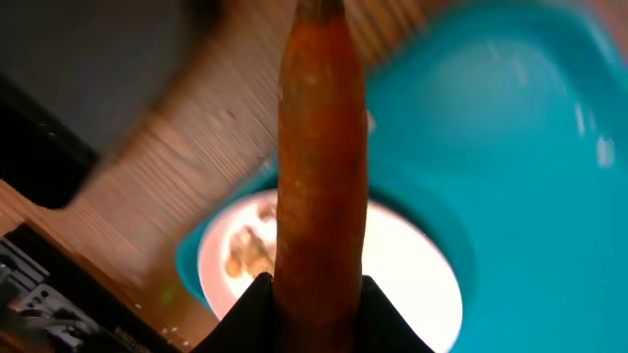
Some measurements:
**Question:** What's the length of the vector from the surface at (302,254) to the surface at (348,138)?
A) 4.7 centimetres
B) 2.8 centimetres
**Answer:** B

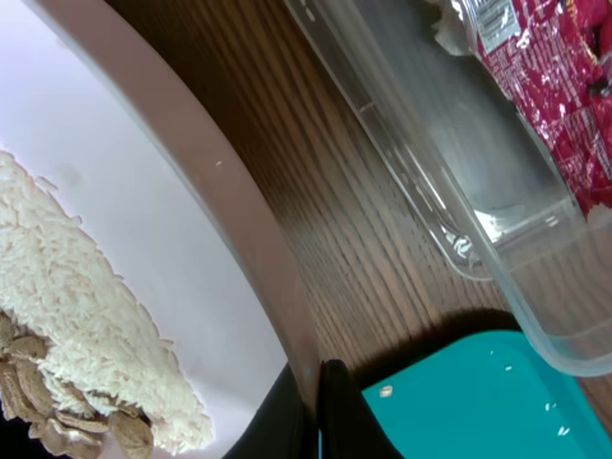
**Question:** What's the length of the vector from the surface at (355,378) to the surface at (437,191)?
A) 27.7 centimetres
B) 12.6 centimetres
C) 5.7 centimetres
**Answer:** B

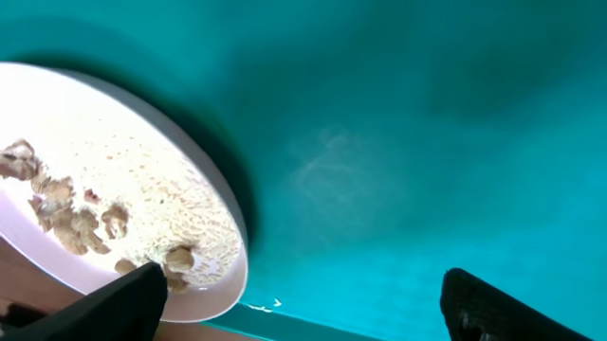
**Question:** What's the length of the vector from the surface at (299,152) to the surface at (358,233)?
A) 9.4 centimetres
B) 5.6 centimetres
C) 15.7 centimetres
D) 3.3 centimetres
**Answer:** B

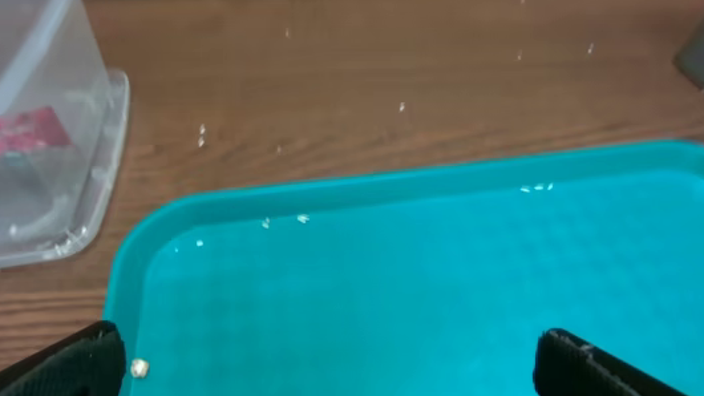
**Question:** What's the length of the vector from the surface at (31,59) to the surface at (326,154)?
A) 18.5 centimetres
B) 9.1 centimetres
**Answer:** A

